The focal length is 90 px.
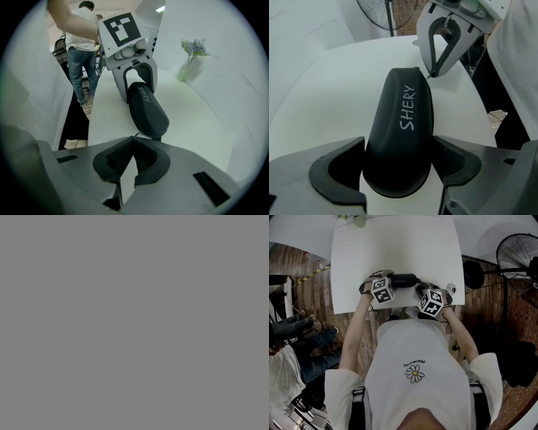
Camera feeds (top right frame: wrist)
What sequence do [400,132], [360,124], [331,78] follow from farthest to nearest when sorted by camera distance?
[331,78] → [360,124] → [400,132]

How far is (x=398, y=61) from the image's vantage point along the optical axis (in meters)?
0.226

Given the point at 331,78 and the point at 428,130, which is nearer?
the point at 428,130

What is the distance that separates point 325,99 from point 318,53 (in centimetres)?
38.0

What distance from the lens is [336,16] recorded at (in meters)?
0.319

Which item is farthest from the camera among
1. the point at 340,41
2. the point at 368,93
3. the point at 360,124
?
the point at 340,41

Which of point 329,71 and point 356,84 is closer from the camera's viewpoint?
point 356,84

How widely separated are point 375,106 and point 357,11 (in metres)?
0.925

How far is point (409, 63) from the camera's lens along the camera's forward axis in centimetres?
21.6

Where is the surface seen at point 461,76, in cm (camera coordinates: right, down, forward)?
(13.0, -6.4, 17.9)

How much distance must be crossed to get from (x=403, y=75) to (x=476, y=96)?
14.4cm

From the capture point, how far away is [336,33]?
0.384 metres

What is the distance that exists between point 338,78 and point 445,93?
0.271 m

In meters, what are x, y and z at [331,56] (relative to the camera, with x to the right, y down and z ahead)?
(-0.318, -0.212, 0.296)

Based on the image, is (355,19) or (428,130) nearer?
(428,130)

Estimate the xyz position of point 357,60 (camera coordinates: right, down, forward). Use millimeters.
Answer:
(-147, -151, 252)

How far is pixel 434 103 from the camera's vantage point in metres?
0.154

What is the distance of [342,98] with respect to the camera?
0.573 ft

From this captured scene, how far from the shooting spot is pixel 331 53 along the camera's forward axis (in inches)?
12.39

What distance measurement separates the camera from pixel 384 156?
8.6 centimetres

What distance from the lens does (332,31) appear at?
34.8 centimetres

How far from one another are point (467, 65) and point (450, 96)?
3.290 ft

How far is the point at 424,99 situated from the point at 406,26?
172.4cm
